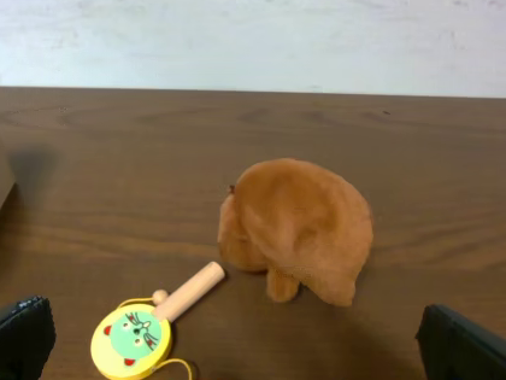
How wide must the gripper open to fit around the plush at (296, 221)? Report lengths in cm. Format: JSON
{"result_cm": 10.6}
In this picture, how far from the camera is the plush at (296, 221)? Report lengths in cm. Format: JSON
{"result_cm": 24.6}
